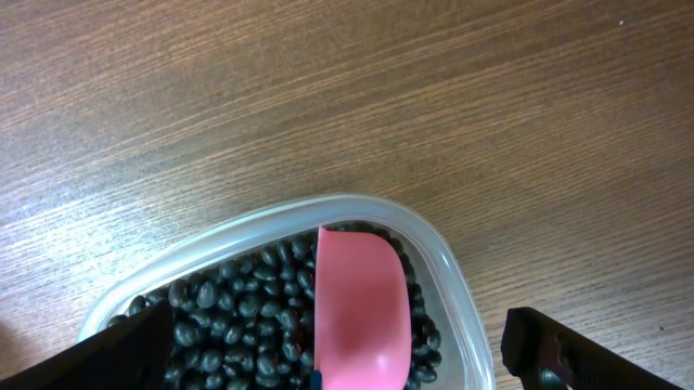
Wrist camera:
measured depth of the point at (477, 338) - 13.2cm
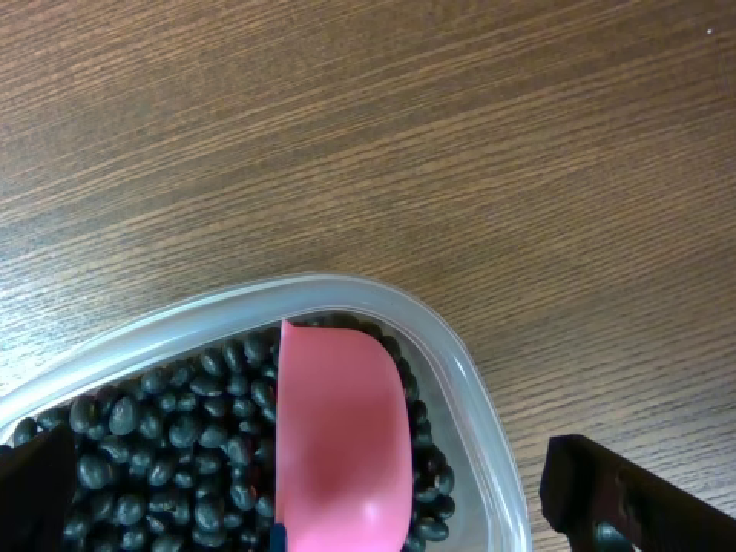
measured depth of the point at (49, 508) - 8.0cm
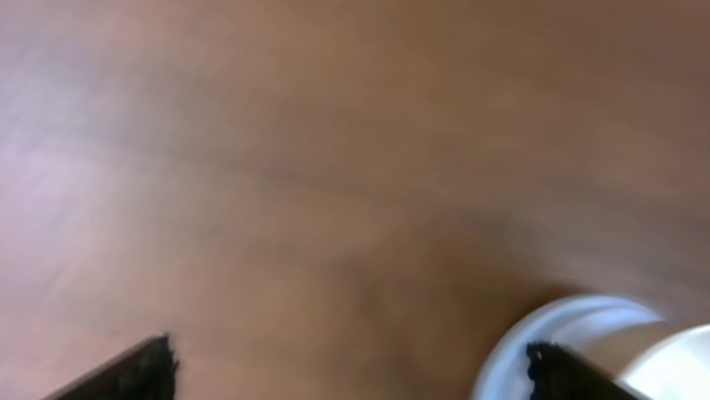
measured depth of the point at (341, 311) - 27.1cm
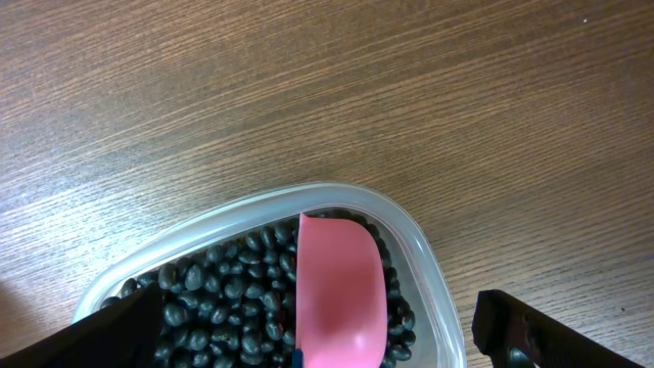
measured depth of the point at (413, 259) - 13.4cm
